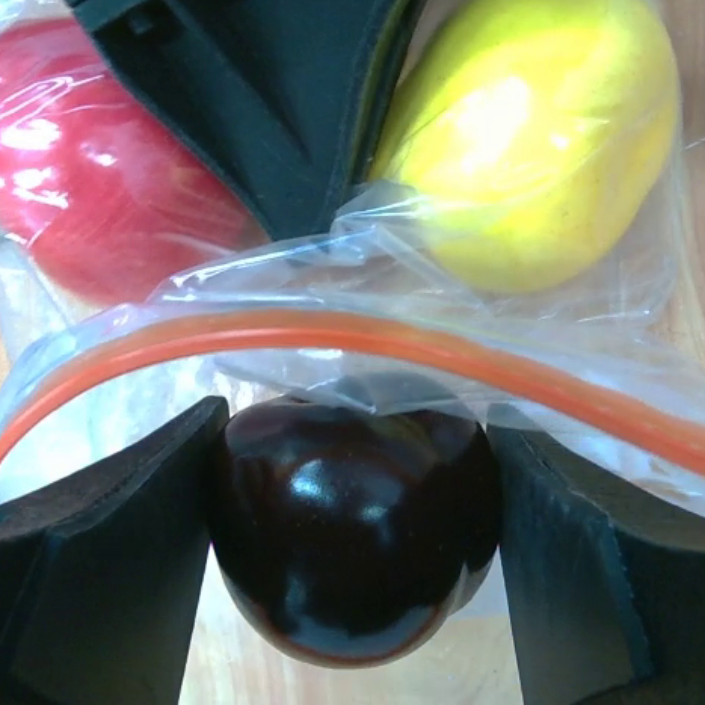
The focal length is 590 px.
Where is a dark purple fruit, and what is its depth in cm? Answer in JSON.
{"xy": [355, 523], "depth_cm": 10.4}
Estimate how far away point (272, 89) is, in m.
0.13
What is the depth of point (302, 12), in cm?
11.9
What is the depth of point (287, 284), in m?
0.16
